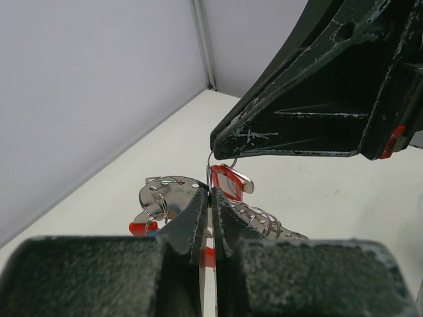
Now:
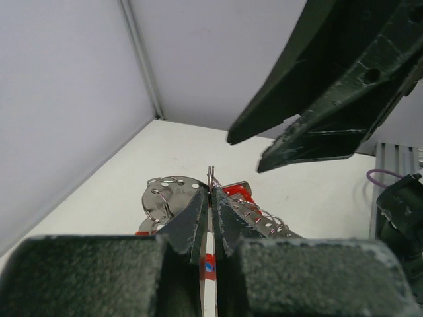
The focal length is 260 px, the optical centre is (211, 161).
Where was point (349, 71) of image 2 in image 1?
moved
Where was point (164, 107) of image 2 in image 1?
[218, 76]
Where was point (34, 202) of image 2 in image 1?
[87, 159]
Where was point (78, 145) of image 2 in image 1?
[129, 109]
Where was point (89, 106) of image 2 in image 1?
[142, 71]
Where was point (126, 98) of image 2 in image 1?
[179, 65]
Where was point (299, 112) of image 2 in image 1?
moved
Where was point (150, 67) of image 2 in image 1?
[207, 32]
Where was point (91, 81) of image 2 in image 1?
[146, 45]
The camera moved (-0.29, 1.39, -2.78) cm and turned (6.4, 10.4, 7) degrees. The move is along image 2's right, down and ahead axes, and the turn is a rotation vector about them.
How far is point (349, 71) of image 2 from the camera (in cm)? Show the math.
In image 1: it moved, so can't triangulate
Depth by eye ≈ 14.8 cm
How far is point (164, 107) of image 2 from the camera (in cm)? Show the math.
In image 1: (218, 76)
Lens distortion: small
With the camera's turn undone = (218, 76) rotated by (-6.4, -10.4, -7) degrees = (162, 109)
Shift in x = 162 - 164 = -2 px, too small to triangulate
Depth by eye ≈ 96.6 cm
